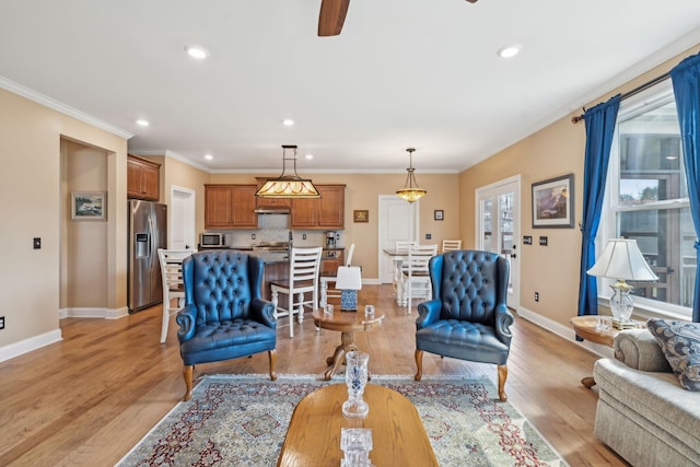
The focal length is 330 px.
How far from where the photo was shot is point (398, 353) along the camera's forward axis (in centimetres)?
334

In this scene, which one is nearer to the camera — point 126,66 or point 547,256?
point 126,66

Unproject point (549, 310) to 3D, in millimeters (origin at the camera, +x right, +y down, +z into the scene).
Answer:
(2485, 953, 4078)

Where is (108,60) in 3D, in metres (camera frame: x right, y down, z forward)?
(-2.05, -1.47, 2.78)

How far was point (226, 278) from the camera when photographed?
3088mm

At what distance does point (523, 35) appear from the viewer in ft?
7.93

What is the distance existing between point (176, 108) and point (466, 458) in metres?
4.35

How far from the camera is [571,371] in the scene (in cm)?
292

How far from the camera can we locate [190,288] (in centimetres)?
292

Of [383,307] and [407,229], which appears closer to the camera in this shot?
[383,307]

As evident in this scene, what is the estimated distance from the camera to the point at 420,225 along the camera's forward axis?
7562mm

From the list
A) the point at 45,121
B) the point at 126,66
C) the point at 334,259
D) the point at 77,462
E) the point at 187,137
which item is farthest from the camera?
the point at 334,259

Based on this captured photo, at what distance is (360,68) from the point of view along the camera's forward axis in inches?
115

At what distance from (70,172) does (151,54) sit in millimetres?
3141

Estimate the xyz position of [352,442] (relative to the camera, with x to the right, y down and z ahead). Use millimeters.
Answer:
(11, 819, 1284)

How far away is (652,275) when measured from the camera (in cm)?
230

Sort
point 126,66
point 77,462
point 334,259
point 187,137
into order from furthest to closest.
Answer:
point 334,259, point 187,137, point 126,66, point 77,462

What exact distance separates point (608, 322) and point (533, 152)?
2672mm

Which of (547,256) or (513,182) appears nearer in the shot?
(547,256)

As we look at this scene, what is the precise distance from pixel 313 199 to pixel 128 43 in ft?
16.0

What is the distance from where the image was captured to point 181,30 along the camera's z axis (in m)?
2.35

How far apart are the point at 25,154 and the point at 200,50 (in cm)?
240

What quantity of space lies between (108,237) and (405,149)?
4.77 m
